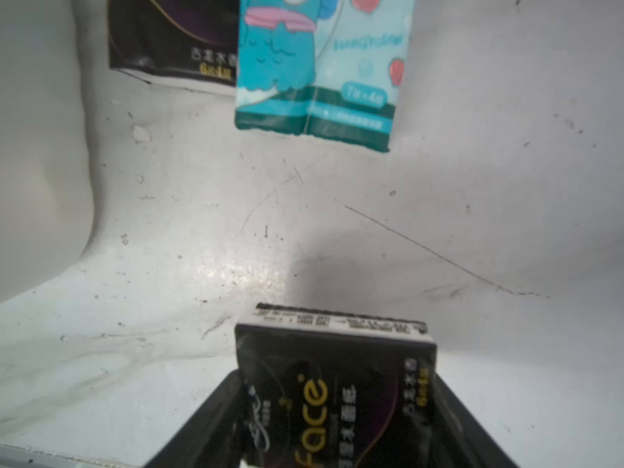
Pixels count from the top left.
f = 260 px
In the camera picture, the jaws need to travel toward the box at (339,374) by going up.
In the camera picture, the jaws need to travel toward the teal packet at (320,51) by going up.
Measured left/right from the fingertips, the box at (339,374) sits 0.1 centimeters right.
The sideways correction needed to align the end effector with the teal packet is 0.5 centimeters left.
